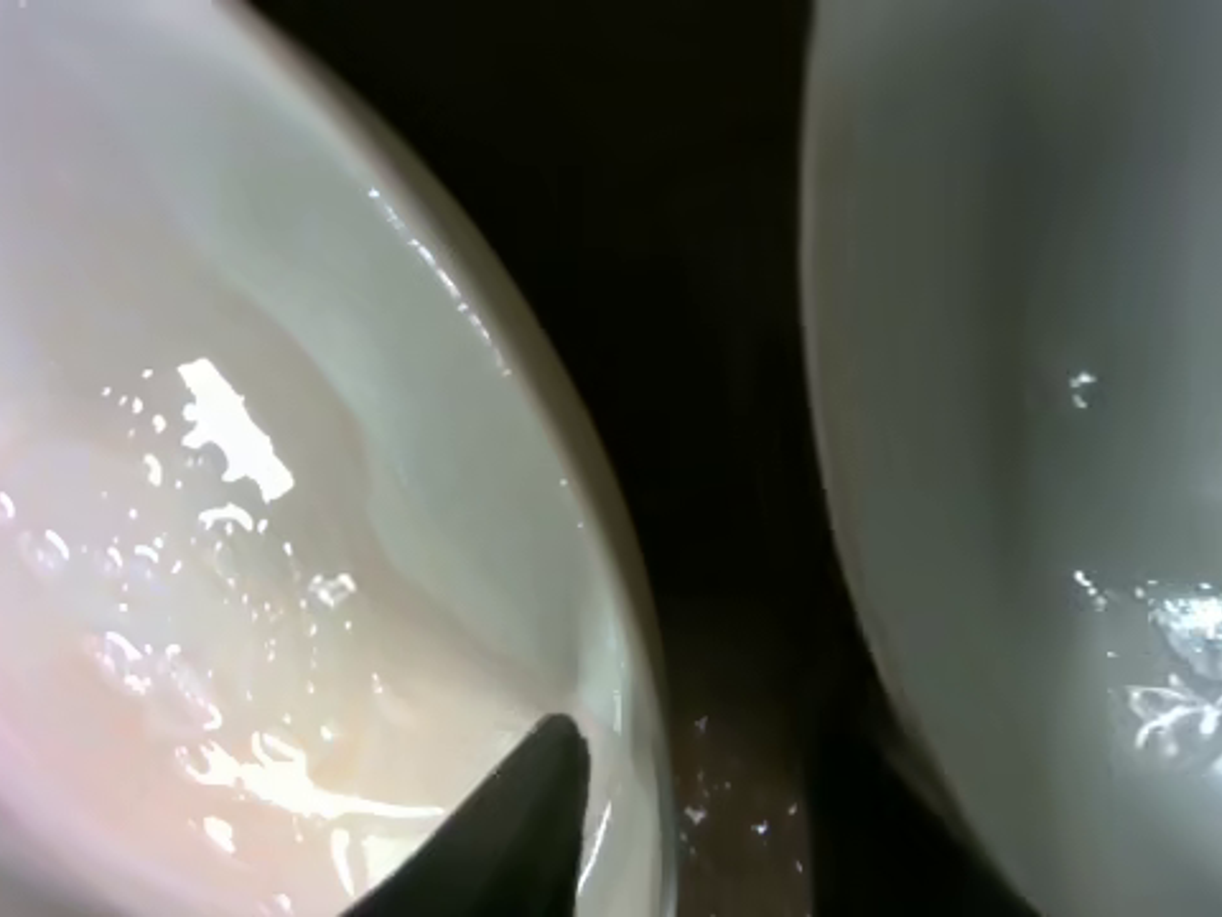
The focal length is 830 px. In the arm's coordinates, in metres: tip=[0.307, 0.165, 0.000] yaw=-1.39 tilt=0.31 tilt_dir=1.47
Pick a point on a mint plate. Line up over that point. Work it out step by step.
Mint plate: at (1162, 385)
Spot straight below the gripper: (697, 743)
Error right in the image: about 0.042 m
Error up in the image: about 0.046 m
Image right, in the arm's axes = (cos(yaw), sin(yaw)) = (cos(-1.39), sin(-1.39)) = (0.180, -0.984)
Image up, in the arm's axes = (-sin(yaw), cos(yaw)) = (0.984, 0.180)
Move = error right * image right + error up * image up = 0.042 * (0.180, -0.984) + 0.046 * (0.984, 0.180) = (0.053, -0.033) m
Goal = tip + move = (0.307, 0.165) + (0.053, -0.033) = (0.360, 0.132) m
Length of the move = sqrt(0.053^2 + (-0.033)^2) = 0.062 m
Lined up before moving (within 0.02 m)? 0.062 >= 0.02, so no
